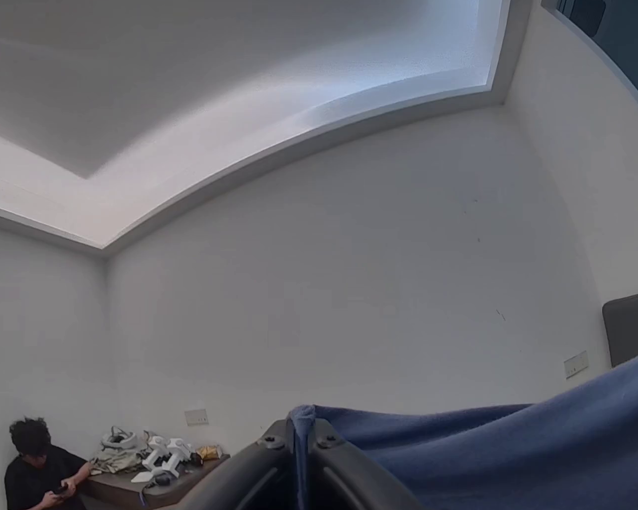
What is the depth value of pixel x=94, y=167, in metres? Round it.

1.48m

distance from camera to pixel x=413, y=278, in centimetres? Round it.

136cm

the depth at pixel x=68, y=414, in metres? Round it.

1.11m

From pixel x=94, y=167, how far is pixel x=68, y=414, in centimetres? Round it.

167cm

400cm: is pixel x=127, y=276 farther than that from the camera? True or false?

False

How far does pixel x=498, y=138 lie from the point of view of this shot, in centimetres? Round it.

146cm

